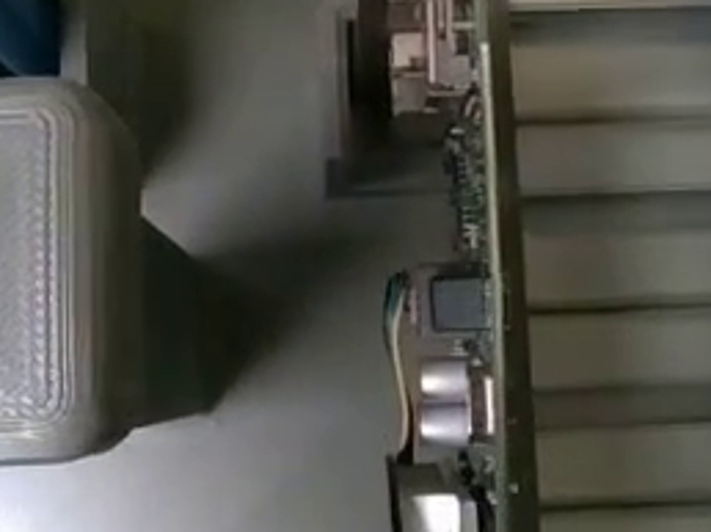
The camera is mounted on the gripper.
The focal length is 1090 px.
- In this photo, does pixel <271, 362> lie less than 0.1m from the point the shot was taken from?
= Nope
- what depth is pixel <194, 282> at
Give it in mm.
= 211
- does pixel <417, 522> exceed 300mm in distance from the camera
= Nope
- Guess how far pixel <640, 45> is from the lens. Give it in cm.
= 23
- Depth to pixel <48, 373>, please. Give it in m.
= 0.08
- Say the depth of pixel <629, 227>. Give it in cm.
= 23
